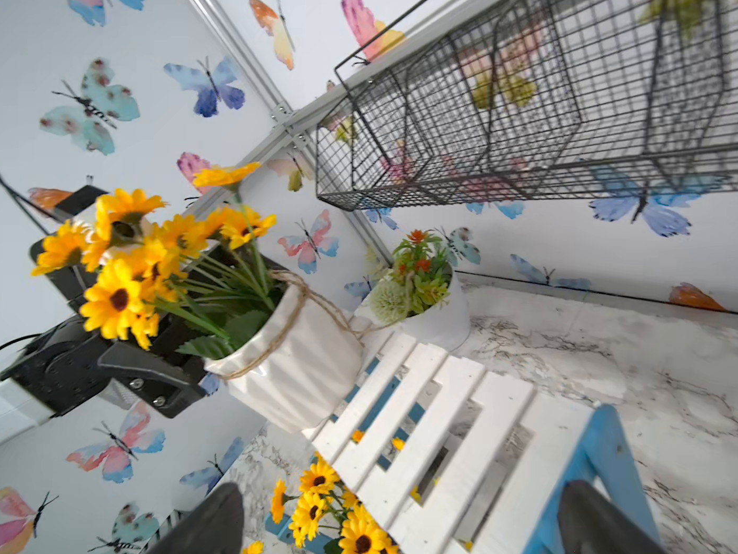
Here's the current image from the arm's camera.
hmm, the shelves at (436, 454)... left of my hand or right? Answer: right
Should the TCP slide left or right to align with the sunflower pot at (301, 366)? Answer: left
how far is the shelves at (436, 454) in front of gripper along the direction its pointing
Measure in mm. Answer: 85
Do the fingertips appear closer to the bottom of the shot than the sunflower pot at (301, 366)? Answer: yes
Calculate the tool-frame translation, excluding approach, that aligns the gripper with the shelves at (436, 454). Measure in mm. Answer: 24 to the right / 77 down
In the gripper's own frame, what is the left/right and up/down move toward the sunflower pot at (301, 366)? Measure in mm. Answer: 64 to the left / 55 down
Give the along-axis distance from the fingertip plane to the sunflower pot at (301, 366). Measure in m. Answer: 0.134
